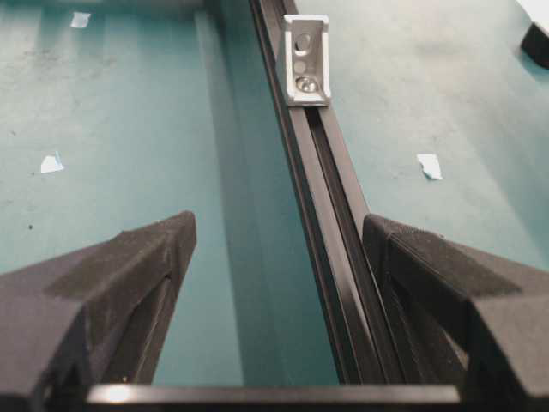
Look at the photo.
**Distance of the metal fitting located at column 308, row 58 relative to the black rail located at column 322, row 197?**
about 0.077m

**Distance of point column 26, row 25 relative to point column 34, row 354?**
about 0.278m

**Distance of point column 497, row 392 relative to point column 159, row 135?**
about 0.209m

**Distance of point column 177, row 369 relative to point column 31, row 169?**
about 0.115m

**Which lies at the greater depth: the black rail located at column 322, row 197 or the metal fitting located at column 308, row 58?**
the metal fitting

